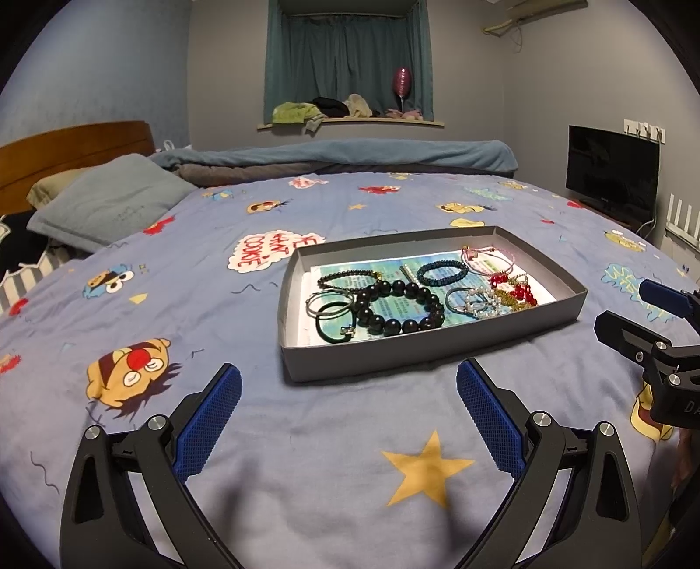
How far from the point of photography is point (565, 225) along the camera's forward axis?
471 mm

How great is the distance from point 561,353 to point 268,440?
0.779 ft

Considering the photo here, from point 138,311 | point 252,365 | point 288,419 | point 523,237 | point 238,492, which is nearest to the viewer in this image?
point 238,492

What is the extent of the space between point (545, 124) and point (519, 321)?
7.263ft

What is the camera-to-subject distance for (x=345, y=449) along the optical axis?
5.41 inches

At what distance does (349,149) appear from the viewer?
108.7 centimetres

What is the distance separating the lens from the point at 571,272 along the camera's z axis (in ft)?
0.97

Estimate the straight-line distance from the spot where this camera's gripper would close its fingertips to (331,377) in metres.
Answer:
0.07

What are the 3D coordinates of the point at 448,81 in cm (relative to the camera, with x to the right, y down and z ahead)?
(88.2, -186.0, 175.8)

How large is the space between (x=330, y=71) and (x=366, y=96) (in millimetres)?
476

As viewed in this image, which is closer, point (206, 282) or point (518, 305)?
point (518, 305)

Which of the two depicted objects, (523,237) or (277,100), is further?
(277,100)

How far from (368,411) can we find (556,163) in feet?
7.05

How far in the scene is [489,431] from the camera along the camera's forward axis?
7.5 cm

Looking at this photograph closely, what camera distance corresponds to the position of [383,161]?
1.10 m

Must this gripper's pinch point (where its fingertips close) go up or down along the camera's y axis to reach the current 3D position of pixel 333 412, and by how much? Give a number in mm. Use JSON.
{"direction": "down", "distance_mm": 45}

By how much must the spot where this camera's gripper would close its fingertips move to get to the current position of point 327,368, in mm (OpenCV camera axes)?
(-16, 21, 53)

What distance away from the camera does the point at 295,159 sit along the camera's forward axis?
3.465ft

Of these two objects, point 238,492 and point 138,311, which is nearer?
point 238,492

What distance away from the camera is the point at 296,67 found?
77.47 inches

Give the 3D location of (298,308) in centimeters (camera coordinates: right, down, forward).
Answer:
(-5.2, 2.0, 26.9)

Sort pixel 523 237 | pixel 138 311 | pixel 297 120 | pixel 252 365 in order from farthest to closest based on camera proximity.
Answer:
pixel 297 120 > pixel 523 237 > pixel 138 311 > pixel 252 365

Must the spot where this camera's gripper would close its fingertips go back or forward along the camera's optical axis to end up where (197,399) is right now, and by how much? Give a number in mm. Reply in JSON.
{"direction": "back", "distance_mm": 53}

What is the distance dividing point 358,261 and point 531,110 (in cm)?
235.9

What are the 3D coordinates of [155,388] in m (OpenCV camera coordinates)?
(-0.160, 0.082, 0.168)

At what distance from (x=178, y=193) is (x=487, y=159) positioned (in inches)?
53.93

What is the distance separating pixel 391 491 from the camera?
0.377ft
